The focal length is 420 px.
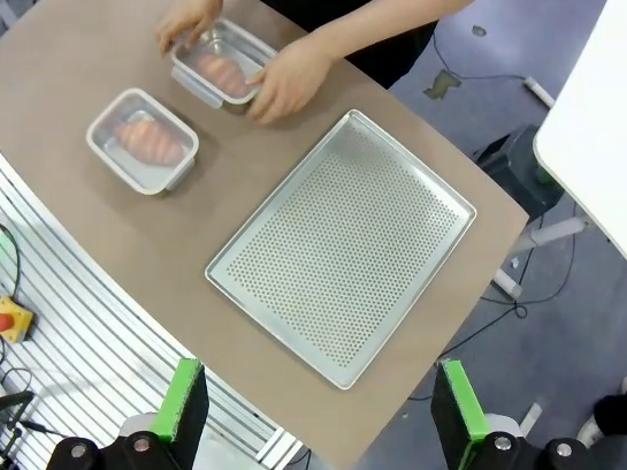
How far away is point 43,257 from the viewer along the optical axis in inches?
30.83

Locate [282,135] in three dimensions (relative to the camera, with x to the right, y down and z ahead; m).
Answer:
(-0.056, -0.179, 0.736)

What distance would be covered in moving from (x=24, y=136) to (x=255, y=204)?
1.674 feet

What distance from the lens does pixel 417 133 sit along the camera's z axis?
767 millimetres

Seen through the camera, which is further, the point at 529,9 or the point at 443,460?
the point at 529,9

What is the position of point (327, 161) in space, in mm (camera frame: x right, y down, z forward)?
(24, -130, 734)

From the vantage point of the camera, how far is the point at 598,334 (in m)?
1.660

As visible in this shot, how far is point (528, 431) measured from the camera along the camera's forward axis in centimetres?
152.4

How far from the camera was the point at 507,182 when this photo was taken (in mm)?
1335

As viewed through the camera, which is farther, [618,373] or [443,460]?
[618,373]

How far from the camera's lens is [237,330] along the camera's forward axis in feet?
2.172

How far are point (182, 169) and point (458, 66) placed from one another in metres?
1.698

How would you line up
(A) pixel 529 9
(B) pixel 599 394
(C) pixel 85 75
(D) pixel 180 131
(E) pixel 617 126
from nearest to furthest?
(D) pixel 180 131 < (C) pixel 85 75 < (E) pixel 617 126 < (B) pixel 599 394 < (A) pixel 529 9

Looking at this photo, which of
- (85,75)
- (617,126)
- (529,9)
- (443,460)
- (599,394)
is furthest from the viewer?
(529,9)

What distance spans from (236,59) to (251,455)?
0.781m

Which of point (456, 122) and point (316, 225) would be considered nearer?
point (316, 225)

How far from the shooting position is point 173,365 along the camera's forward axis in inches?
30.24

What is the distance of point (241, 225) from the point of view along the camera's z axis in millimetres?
697

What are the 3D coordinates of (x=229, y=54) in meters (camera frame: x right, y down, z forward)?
(-0.165, -0.354, 0.757)

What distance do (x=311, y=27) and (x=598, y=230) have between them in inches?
69.69

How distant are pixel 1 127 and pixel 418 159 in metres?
0.856

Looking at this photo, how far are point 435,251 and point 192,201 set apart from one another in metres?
0.435

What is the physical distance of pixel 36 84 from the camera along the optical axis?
2.328 ft
